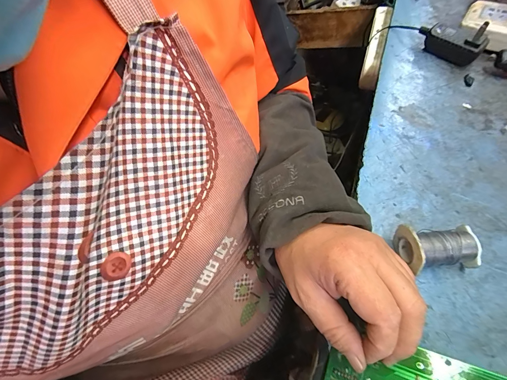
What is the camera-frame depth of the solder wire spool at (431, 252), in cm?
26.6
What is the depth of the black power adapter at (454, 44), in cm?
40.6
